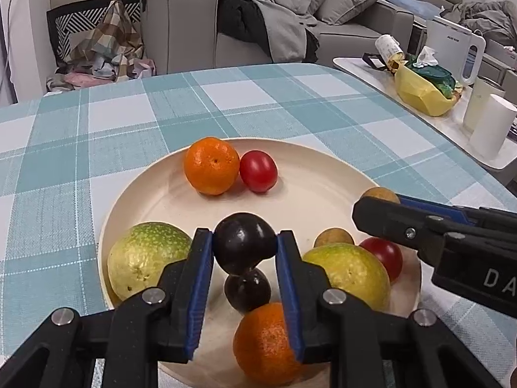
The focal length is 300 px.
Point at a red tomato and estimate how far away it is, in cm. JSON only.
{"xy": [258, 171], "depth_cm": 25.3}
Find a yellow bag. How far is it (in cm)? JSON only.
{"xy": [425, 92], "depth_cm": 66.0}
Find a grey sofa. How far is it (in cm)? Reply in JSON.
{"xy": [343, 41], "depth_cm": 145.0}
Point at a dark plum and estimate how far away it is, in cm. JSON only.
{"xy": [244, 248], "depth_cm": 12.6}
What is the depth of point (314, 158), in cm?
28.0
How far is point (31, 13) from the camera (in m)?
1.02
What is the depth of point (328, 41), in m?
1.42
